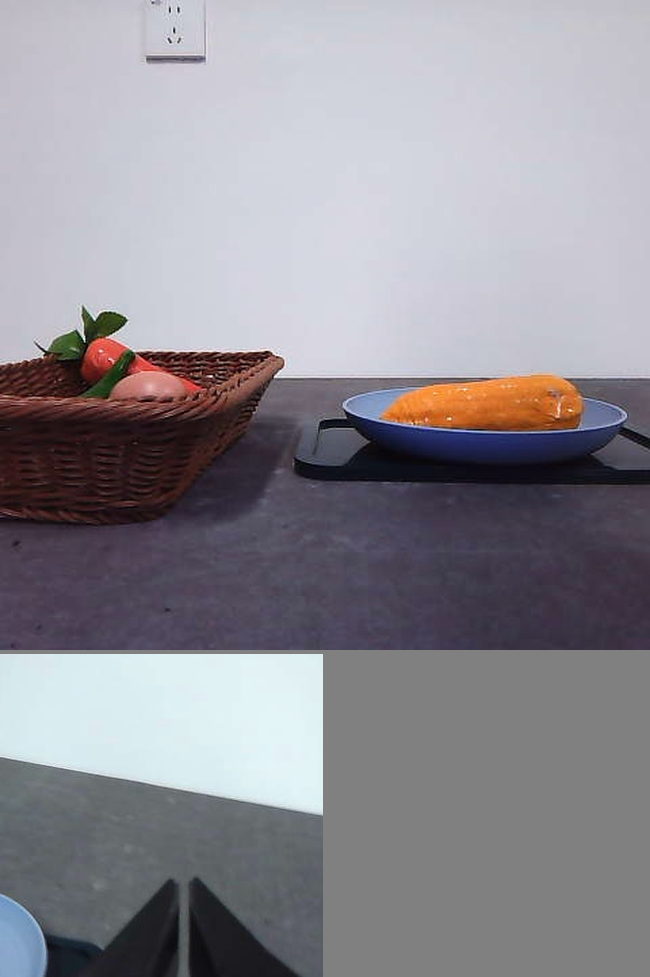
What's the z-distance of the spot at pixel 140,743 from the camera?
Answer: About 73.3 centimetres
The spot at pixel 197,758 — depth?
Answer: About 73.1 centimetres
Depth estimate for the spot at pixel 288,879, please.
Answer: About 59.1 centimetres
what depth is the spot at pixel 303,801 at
Answer: About 74.2 centimetres
